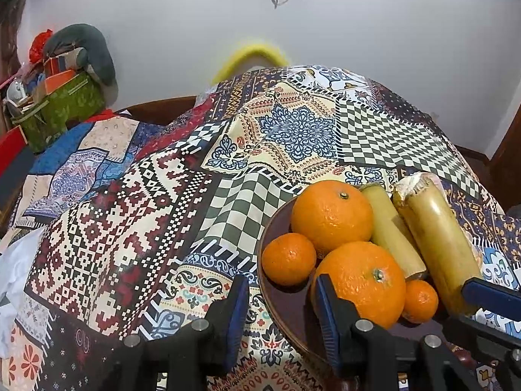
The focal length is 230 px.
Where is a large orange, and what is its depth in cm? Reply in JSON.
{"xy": [330, 212], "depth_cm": 16.0}
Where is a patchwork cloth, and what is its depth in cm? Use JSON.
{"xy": [141, 257], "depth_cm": 15.9}
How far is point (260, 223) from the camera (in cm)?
19.8
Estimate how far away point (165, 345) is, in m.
0.07
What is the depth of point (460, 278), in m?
0.12
